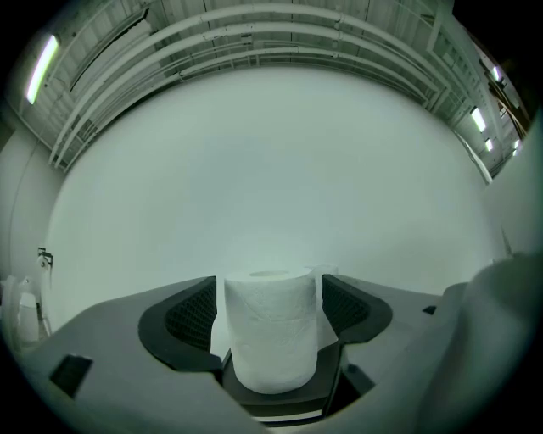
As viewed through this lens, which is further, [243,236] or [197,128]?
[197,128]

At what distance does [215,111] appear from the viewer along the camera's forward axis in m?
0.360

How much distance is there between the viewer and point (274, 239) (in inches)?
7.77

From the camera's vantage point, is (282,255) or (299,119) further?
(299,119)

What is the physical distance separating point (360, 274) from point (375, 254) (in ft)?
0.152

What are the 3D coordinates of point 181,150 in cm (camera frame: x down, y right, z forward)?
(-18.3, -25.2, 29.0)

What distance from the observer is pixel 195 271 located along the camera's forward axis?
0.181 metres

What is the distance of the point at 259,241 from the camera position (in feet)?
0.646

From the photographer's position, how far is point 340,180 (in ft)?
0.769

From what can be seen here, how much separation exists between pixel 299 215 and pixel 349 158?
0.648 feet

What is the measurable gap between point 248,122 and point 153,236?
0.370 metres

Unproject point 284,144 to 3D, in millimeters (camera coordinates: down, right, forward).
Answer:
(-166, 29, 273)

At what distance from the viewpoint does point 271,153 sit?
26.4 centimetres

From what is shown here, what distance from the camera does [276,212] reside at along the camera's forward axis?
21.4 cm

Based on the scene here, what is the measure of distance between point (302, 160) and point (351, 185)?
0.113 meters

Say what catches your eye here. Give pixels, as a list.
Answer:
- roll (272, 331)

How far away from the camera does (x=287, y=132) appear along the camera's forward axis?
29.0 cm

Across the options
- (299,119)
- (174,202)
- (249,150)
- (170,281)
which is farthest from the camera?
(299,119)
